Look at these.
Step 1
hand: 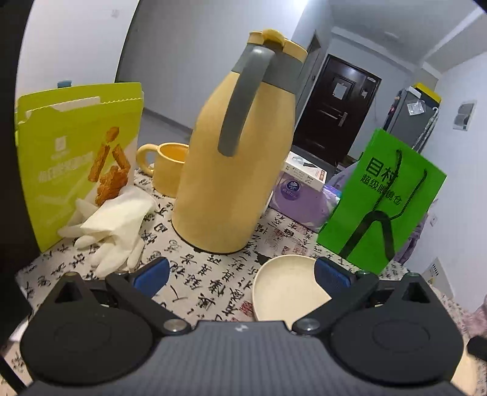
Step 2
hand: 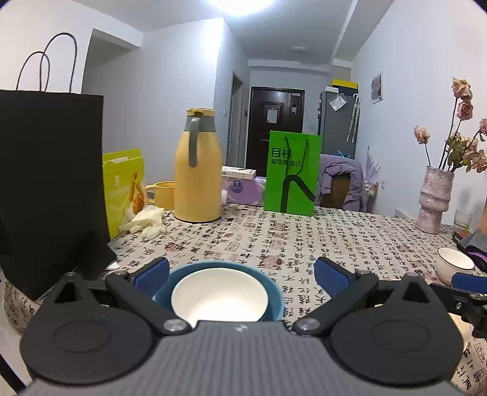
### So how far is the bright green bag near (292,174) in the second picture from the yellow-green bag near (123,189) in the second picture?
about 0.530m

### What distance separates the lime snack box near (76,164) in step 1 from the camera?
about 0.232m

